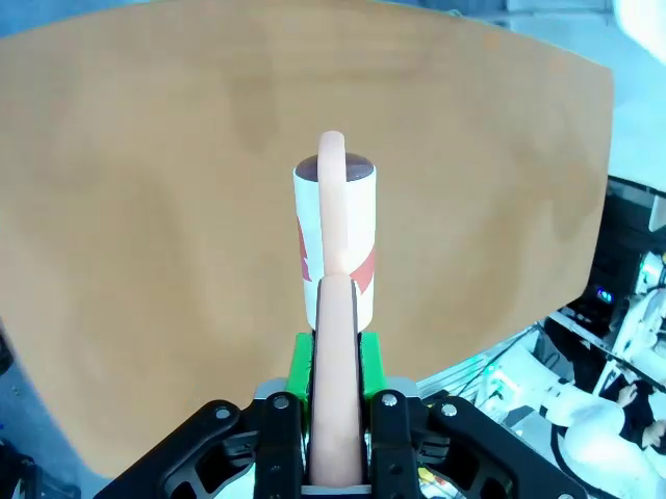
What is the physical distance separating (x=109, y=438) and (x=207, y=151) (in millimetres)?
402

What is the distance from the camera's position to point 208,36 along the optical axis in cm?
30.8

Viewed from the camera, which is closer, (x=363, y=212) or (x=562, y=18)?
(x=363, y=212)

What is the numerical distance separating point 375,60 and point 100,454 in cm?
63.5

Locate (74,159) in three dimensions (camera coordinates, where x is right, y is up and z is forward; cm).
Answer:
(-24.7, 9.1, 29.4)

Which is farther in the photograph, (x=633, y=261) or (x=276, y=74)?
(x=633, y=261)

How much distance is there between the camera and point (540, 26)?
4.070ft

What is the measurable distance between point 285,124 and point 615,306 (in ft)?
7.519

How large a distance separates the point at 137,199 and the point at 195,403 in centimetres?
27.8

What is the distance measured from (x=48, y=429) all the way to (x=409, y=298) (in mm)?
1535

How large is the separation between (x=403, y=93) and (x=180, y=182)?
0.910ft

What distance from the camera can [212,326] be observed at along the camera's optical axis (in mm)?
426

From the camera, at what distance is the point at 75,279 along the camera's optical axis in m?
0.333

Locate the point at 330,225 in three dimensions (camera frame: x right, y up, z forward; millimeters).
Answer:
(-1, 12, 154)

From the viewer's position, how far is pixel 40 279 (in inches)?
12.34

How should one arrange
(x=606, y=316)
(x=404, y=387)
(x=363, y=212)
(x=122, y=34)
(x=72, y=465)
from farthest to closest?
(x=606, y=316) > (x=72, y=465) > (x=122, y=34) > (x=363, y=212) > (x=404, y=387)

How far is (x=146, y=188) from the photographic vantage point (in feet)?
1.111

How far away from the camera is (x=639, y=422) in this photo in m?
1.547

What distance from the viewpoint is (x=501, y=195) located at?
1.857ft

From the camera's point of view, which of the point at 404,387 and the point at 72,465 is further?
the point at 72,465

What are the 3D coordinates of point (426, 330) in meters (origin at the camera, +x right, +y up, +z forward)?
(0.153, -0.122, 0.595)

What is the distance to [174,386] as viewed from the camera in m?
0.430

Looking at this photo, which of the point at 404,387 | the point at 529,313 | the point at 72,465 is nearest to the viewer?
the point at 404,387
